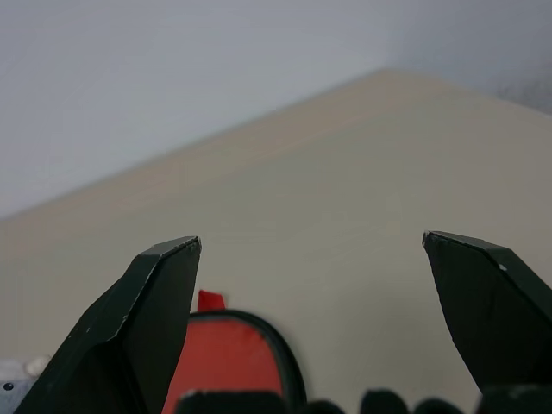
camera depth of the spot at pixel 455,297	86 millimeters
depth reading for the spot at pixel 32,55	464 millimeters
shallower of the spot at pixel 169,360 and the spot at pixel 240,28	the spot at pixel 169,360
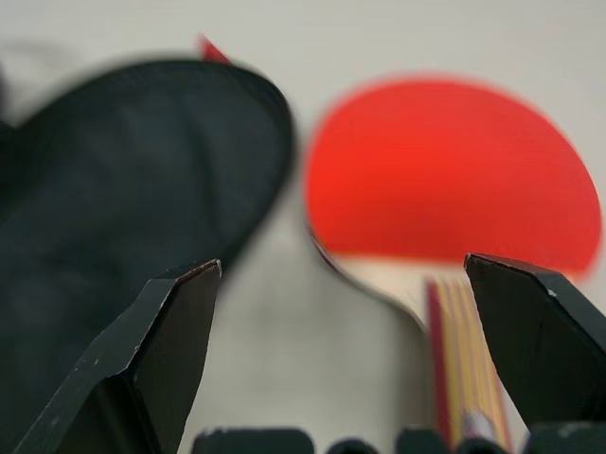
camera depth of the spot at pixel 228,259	195 millimeters
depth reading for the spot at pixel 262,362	166 millimeters
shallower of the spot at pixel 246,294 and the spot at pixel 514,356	the spot at pixel 514,356
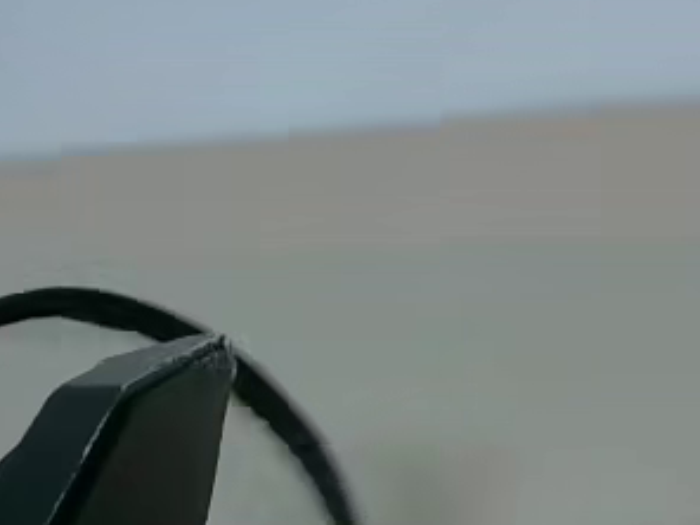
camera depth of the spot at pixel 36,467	70 millimeters
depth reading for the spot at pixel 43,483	68 millimeters
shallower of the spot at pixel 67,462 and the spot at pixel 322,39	the spot at pixel 67,462
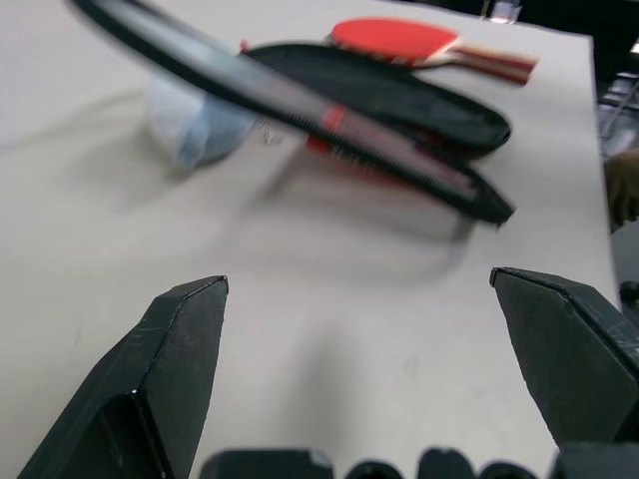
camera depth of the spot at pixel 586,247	225 millimeters
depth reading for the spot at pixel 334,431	144 millimeters
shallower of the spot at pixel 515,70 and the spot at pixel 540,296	the spot at pixel 540,296
